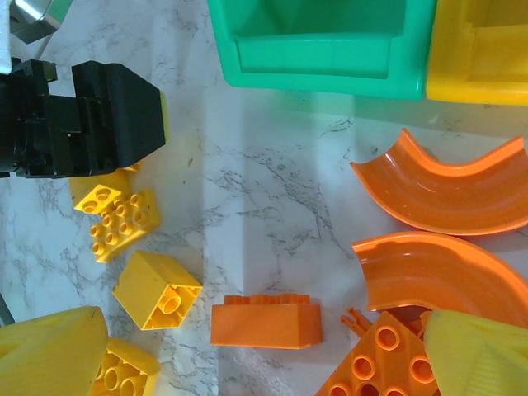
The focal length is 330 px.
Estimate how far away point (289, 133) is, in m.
0.210
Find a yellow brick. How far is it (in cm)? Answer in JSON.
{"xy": [154, 289], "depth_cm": 18.8}
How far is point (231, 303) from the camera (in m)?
0.165
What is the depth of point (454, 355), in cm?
8.0
